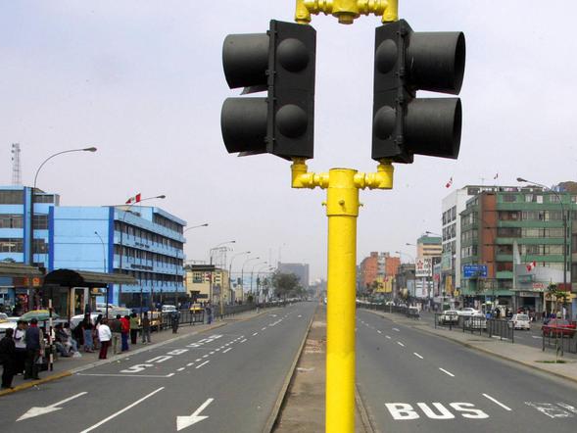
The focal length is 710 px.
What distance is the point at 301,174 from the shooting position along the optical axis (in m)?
4.00

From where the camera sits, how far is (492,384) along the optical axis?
22588 mm

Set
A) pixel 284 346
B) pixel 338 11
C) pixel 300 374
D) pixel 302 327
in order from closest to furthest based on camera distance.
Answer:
pixel 338 11
pixel 300 374
pixel 284 346
pixel 302 327

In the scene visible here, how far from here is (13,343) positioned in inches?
817

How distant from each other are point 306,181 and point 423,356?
3047 centimetres

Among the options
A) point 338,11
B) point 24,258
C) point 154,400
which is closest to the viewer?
point 338,11

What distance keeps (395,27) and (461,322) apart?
209 ft

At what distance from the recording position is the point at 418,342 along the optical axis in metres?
43.1

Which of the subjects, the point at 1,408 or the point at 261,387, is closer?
the point at 1,408

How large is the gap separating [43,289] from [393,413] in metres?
16.9

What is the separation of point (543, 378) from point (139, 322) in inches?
1069

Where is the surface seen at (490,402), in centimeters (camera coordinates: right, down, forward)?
(533, 490, 1864)

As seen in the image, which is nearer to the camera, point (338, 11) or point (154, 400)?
point (338, 11)

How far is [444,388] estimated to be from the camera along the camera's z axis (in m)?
21.3

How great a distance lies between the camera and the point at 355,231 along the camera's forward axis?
3.98 meters

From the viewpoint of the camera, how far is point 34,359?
74.4 feet

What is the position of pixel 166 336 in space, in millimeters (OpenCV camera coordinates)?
(-8056, 7909, 47537)

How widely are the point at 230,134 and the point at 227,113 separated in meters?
0.12

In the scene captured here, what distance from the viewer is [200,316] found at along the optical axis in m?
73.3

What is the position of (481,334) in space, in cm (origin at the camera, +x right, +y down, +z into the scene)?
(1367, 836, 5003)

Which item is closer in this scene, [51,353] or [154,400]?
[154,400]

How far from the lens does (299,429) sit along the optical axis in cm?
1463

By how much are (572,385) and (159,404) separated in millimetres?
13364
